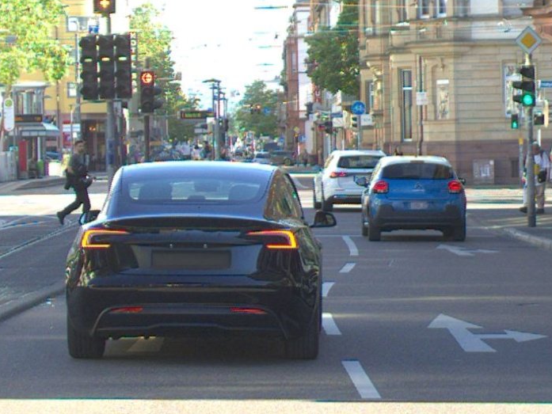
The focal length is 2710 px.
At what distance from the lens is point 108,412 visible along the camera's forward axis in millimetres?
16037

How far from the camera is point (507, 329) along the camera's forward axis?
2367cm

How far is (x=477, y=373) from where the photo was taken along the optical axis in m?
19.1

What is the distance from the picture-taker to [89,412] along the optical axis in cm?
1600

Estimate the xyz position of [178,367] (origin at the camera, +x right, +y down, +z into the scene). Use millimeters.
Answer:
(-691, 1136, 19321)

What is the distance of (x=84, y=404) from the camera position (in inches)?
651

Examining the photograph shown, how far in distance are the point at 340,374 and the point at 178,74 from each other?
3429 cm

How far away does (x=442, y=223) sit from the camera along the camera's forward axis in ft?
153

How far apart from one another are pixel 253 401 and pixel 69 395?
4.10ft

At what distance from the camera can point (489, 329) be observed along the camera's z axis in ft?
77.9

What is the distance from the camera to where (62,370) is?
1913 centimetres

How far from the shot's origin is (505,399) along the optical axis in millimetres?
17062

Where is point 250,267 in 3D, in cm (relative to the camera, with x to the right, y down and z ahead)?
(-17, 41, 1851)

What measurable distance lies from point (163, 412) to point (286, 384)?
2.15 meters

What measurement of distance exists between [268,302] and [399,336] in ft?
13.8

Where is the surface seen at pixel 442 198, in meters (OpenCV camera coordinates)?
(2.84, -0.14, 46.21)
